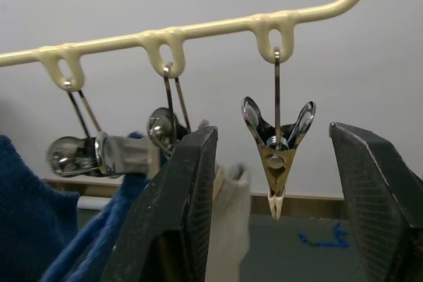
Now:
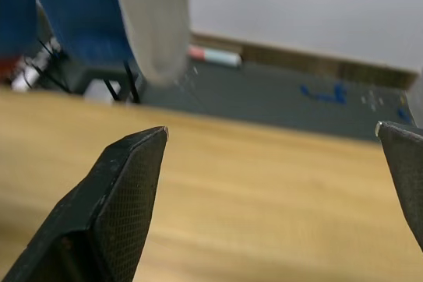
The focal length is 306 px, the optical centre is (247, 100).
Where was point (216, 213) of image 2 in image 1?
out of view
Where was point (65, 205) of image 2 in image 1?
on the gripper
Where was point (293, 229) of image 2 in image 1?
out of view
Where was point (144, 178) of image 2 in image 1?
on the gripper
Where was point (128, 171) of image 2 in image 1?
on the gripper
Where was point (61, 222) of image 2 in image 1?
on the gripper
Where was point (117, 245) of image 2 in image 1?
on the gripper
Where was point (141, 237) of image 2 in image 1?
on the gripper
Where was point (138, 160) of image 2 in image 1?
on the gripper
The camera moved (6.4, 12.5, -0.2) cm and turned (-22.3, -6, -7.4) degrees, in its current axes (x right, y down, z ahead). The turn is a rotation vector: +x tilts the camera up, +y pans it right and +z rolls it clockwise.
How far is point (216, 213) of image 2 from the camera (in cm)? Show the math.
Same point in image 1: out of view, so can't triangulate
Depth by eye ~ 22.9 cm
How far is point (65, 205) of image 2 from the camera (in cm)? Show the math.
Same point in image 1: it moves with the camera, so can't triangulate
Depth by eye ~ 6.0 cm
